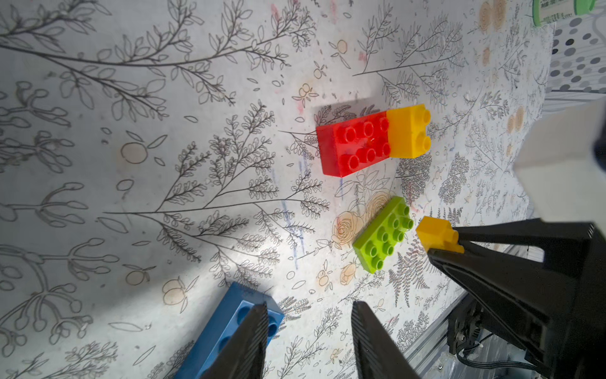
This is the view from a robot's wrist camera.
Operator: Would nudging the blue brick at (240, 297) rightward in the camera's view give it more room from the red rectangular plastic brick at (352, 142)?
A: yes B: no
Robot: B
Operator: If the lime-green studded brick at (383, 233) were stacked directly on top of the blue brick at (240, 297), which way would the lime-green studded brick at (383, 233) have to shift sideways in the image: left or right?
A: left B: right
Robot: A
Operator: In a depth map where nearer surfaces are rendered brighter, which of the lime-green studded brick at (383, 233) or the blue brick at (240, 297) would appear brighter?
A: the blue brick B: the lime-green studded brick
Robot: A
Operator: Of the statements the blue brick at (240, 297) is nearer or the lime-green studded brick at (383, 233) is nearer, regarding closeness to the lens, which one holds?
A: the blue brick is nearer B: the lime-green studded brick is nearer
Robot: A
